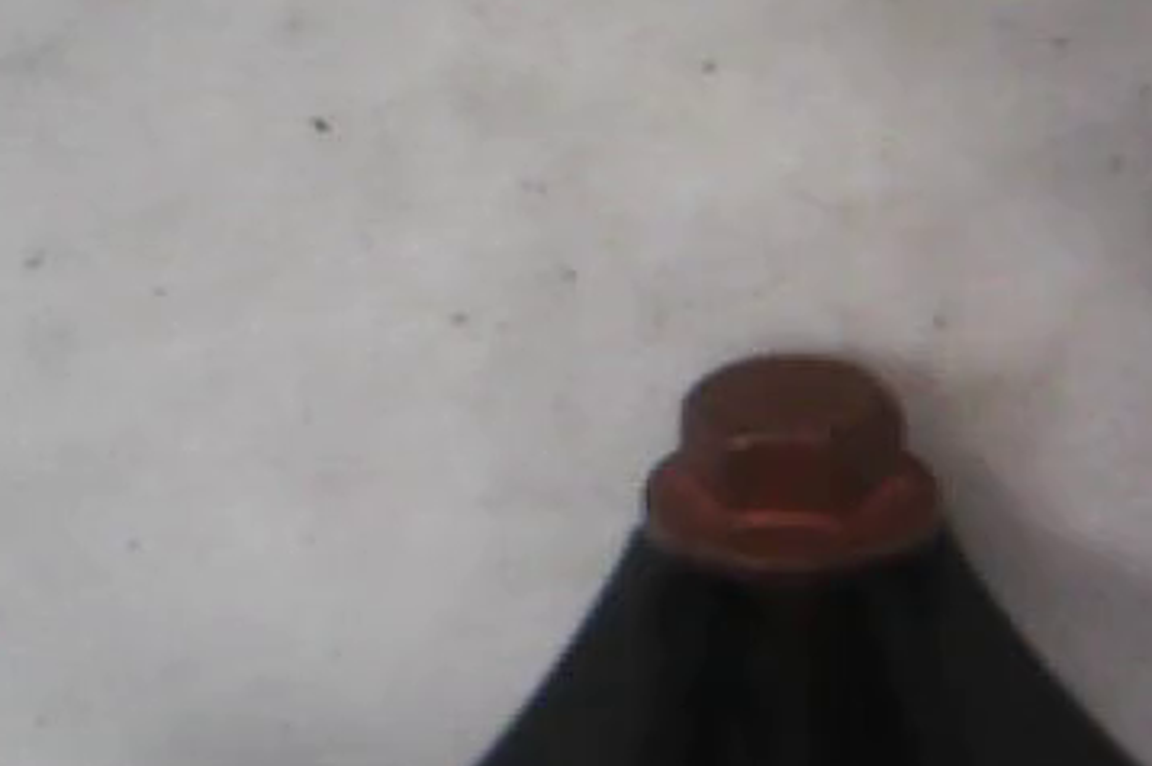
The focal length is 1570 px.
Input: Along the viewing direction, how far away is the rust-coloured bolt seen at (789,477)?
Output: Roughly 10.2 cm from the viewpoint.
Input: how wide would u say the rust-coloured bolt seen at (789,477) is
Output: It measures about 1.7 cm.
